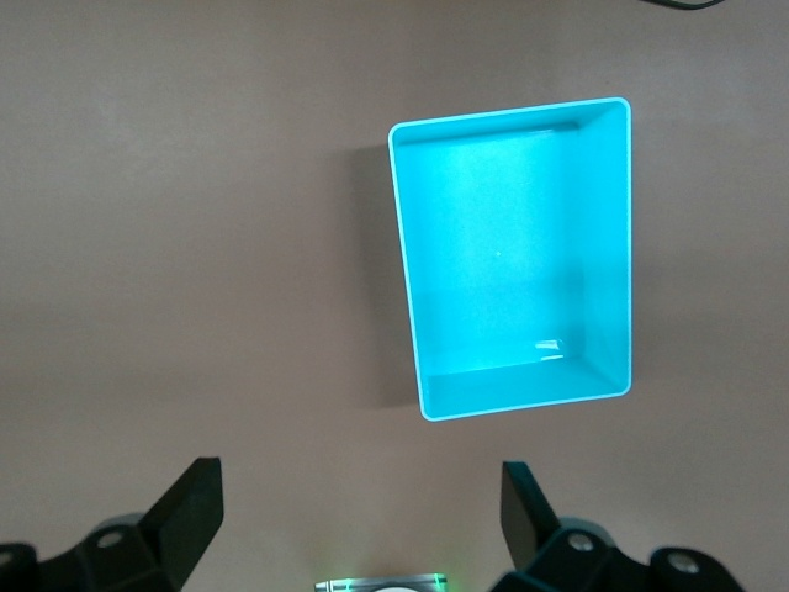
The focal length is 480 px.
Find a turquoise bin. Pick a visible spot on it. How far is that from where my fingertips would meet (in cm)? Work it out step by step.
Where the fingertips would meet: pixel (366, 471), depth ≈ 16.4 cm
Turquoise bin: pixel (513, 197), depth ≈ 58.1 cm
Ahead = object depth - fingertip depth = 58.1 - 16.4 = 41.7 cm
Right of the fingertips ≈ 15.2 cm
Down from the fingertips ≈ -18.2 cm
Distance = √(ahead² + right² + down²) = √(41.7² + 15.2² + (-18.2)²) = 48.0 cm
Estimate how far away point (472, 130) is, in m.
0.53
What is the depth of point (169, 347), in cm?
60.9
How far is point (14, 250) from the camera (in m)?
0.57
